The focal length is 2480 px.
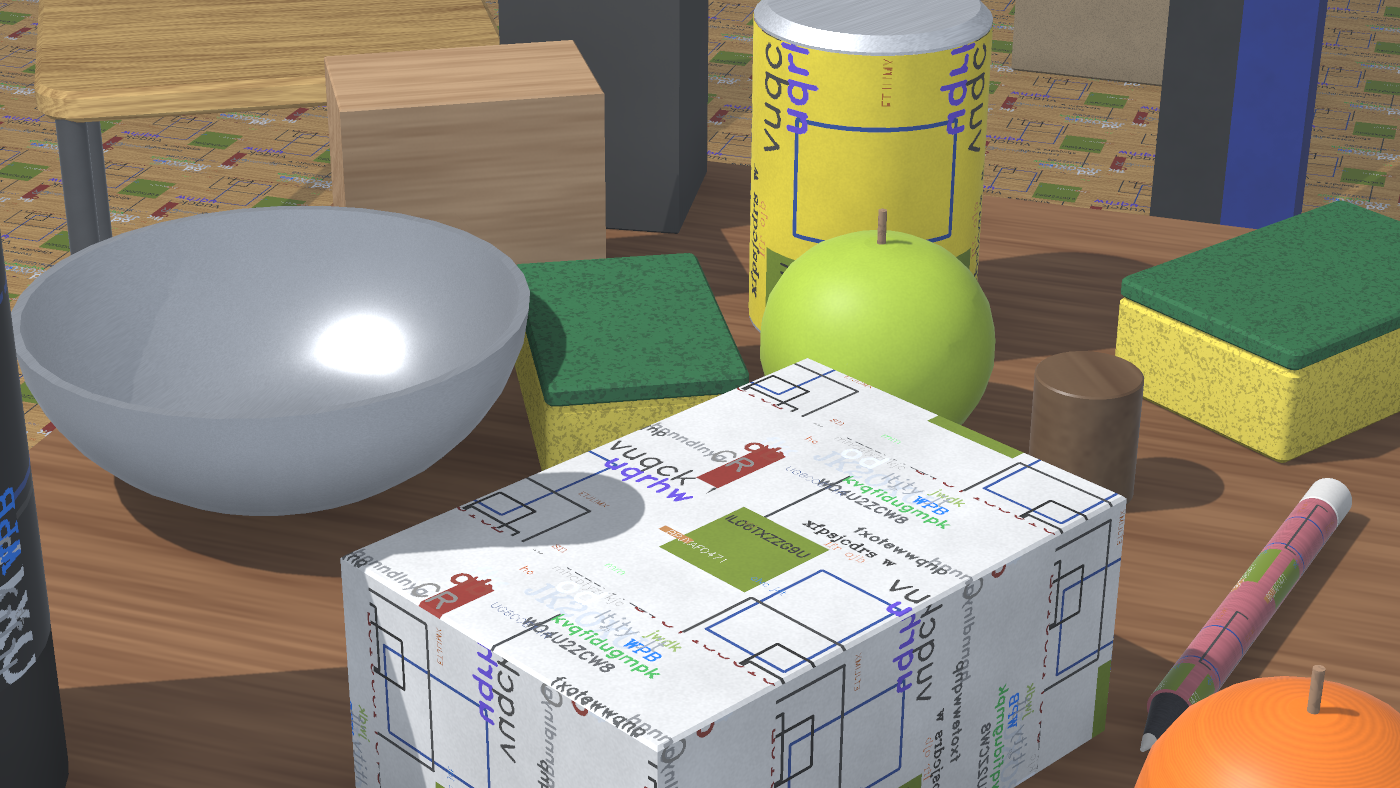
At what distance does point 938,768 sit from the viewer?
555mm

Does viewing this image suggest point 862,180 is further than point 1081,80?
No

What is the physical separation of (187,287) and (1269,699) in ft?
1.268

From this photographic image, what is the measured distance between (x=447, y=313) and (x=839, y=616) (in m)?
0.262

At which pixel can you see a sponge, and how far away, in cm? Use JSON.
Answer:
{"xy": [1274, 330], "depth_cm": 72.5}

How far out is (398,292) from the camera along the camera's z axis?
764 mm

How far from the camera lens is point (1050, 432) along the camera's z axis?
69.4 cm

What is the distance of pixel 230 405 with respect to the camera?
2.455ft

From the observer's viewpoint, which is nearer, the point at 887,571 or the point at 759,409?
the point at 887,571

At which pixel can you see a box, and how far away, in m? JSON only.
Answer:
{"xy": [744, 609], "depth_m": 0.528}

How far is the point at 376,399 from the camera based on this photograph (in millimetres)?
649

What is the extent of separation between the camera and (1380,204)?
323.9cm

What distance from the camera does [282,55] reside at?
233.0cm

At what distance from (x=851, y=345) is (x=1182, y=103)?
7.861 ft

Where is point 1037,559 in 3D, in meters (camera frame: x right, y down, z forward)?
(0.076, 0.037, 0.556)

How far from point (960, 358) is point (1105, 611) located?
0.134m

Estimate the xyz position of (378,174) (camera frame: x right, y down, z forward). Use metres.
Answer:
(-0.102, -0.069, 0.784)

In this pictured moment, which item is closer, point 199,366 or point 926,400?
point 926,400

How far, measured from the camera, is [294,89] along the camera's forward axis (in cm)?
227.4
